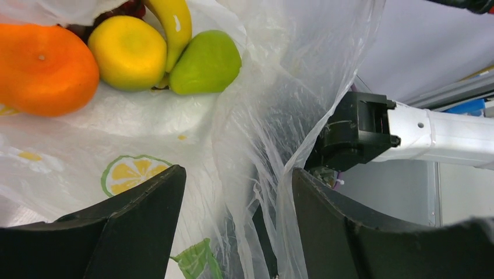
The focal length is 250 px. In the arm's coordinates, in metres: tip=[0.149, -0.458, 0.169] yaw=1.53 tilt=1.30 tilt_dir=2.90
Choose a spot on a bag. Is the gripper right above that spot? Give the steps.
Bag: at (98, 149)
Going straight down, the gripper lands at: (158, 198)
Offset right in the image ≈ -0.065 m
Offset up in the image ≈ 0.038 m
Image right, in the arm's axes = (cos(yaw), sin(yaw)) = (cos(1.53), sin(1.53)) = (0.041, 0.999)
Image up, in the arm's axes = (-sin(yaw), cos(yaw)) = (-0.999, 0.041)
Move = offset right · image right + offset up · image up = -0.065 · (0.041, 0.999) + 0.038 · (-0.999, 0.041) = (-0.041, -0.063) m
Goal = tip + move = (0.149, -0.458) + (-0.041, -0.063) = (0.108, -0.521) m
Length of the move = √((-0.041)² + (-0.063)²) = 0.075 m
Lined up (within 0.02 m)? 0.075 ≥ 0.02, so no
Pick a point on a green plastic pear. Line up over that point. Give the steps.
Green plastic pear: at (206, 69)
Going straight down, the gripper lands at: (158, 198)
Offset right in the image ≈ 0.023 m
Offset up in the image ≈ 0.144 m
Image right, in the arm's axes = (cos(yaw), sin(yaw)) = (cos(1.53), sin(1.53)) = (0.041, 0.999)
Image up, in the arm's axes = (-sin(yaw), cos(yaw)) = (-0.999, 0.041)
Move = offset right · image right + offset up · image up = 0.023 · (0.041, 0.999) + 0.144 · (-0.999, 0.041) = (-0.143, 0.029) m
Goal = tip + move = (0.149, -0.458) + (-0.143, 0.029) = (0.006, -0.429) m
Length of the move = √((-0.143)² + 0.029²) = 0.146 m
Lined up to begin with (within 0.02 m)? 0.146 ≥ 0.02, so no
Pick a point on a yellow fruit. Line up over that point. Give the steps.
Yellow fruit: at (127, 45)
Going straight down, the gripper lands at: (158, 198)
Offset right in the image ≈ -0.062 m
Offset up in the image ≈ 0.132 m
Image right, in the arm's axes = (cos(yaw), sin(yaw)) = (cos(1.53), sin(1.53)) = (0.041, 0.999)
Image up, in the arm's axes = (-sin(yaw), cos(yaw)) = (-0.999, 0.041)
Move = offset right · image right + offset up · image up = -0.062 · (0.041, 0.999) + 0.132 · (-0.999, 0.041) = (-0.134, -0.057) m
Goal = tip + move = (0.149, -0.458) + (-0.134, -0.057) = (0.015, -0.515) m
Length of the move = √((-0.134)² + (-0.057)²) = 0.146 m
Lined up to begin with (within 0.02 m)? 0.146 ≥ 0.02, so no
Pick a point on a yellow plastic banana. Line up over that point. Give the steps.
Yellow plastic banana: at (173, 18)
Going straight down, the gripper lands at: (158, 198)
Offset right in the image ≈ -0.026 m (as if seen from straight overhead; perspective puts the point's pixel right of the landing spot)
Offset up in the image ≈ 0.180 m
Image right, in the arm's axes = (cos(yaw), sin(yaw)) = (cos(1.53), sin(1.53)) = (0.041, 0.999)
Image up, in the arm's axes = (-sin(yaw), cos(yaw)) = (-0.999, 0.041)
Move = offset right · image right + offset up · image up = -0.026 · (0.041, 0.999) + 0.180 · (-0.999, 0.041) = (-0.181, -0.019) m
Goal = tip + move = (0.149, -0.458) + (-0.181, -0.019) = (-0.032, -0.477) m
Length of the move = √((-0.181)² + (-0.019)²) = 0.182 m
Lined up to begin with (within 0.02 m)? 0.182 ≥ 0.02, so no
